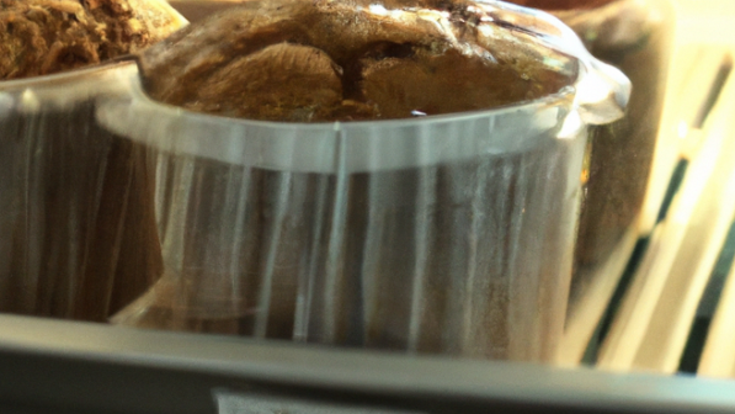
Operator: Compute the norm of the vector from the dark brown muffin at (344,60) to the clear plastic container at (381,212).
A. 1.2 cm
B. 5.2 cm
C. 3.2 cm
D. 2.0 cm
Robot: C. 3.2 cm
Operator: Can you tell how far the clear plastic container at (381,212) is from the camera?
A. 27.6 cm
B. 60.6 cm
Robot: A. 27.6 cm
